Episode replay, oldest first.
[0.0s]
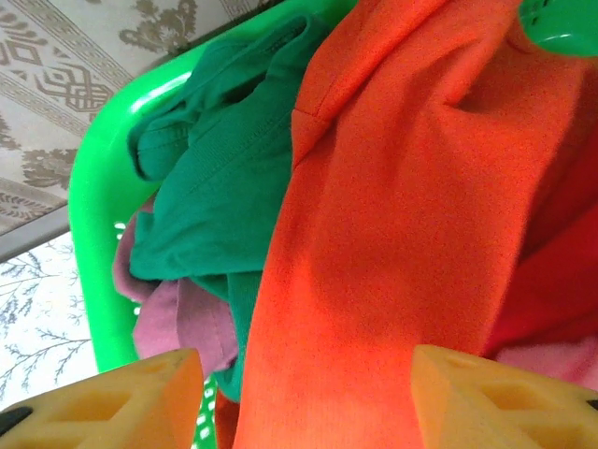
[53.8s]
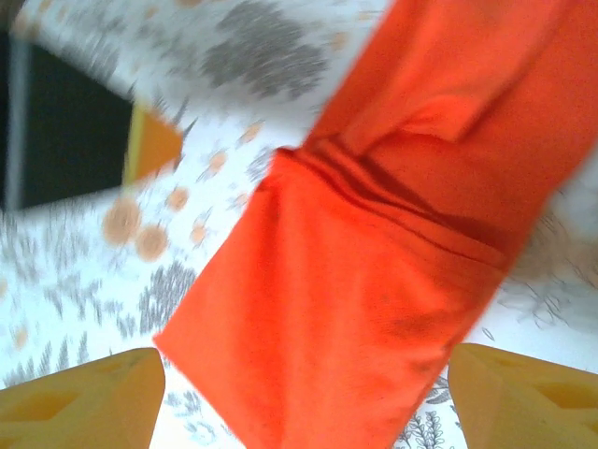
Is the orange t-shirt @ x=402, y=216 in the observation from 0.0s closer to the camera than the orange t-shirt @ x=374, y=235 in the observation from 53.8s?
Yes
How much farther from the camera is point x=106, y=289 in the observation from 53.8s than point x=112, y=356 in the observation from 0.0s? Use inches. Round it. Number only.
4
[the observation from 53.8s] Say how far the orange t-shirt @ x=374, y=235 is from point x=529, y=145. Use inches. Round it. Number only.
4
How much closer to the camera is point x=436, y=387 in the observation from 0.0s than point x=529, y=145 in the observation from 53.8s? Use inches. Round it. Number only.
5
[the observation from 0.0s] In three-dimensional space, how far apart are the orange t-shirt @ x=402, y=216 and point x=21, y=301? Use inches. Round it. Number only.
14
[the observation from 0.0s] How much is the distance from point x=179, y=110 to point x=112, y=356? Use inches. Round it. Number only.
5
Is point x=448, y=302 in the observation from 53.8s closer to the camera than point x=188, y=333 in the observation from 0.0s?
No
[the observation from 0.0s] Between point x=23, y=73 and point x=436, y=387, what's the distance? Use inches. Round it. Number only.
10
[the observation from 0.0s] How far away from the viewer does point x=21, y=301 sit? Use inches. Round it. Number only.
12
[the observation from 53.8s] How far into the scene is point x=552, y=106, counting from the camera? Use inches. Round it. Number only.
8
